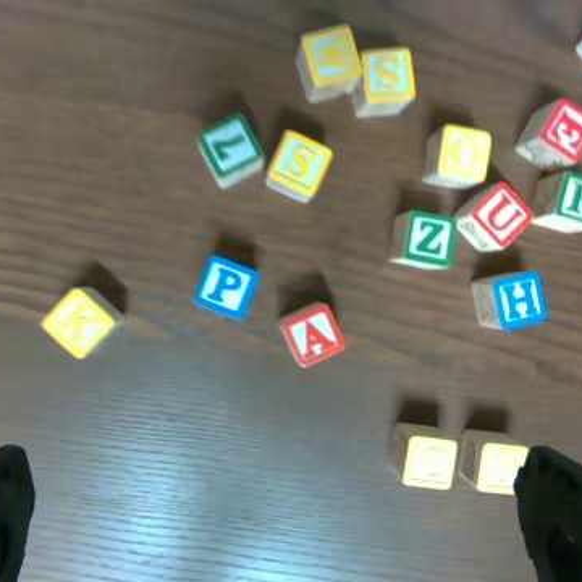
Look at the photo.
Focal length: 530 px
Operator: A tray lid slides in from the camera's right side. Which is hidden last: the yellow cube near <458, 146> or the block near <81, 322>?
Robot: The block
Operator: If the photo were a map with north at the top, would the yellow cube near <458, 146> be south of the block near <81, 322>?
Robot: No
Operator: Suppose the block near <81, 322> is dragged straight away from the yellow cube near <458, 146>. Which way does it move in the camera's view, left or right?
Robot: Left
